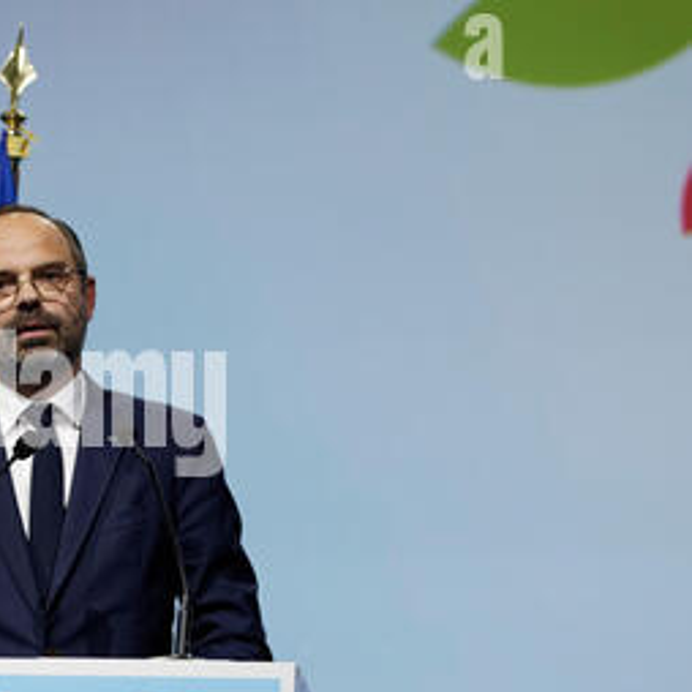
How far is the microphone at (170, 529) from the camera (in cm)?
858.7
